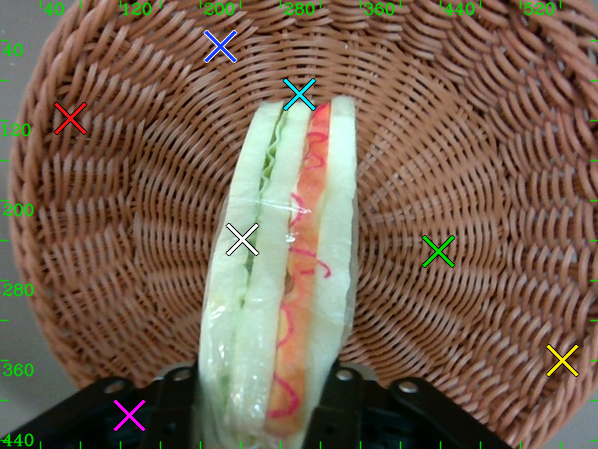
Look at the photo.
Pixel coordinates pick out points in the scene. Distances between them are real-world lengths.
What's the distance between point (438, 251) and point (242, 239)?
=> around 13 centimetres
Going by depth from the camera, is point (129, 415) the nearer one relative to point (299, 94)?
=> yes
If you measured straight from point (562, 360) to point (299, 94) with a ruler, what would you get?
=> around 18 centimetres
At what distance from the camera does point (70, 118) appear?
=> around 17 centimetres
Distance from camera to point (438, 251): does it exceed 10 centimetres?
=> yes
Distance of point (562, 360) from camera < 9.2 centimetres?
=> no
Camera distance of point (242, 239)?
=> around 12 centimetres
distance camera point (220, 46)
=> around 18 centimetres
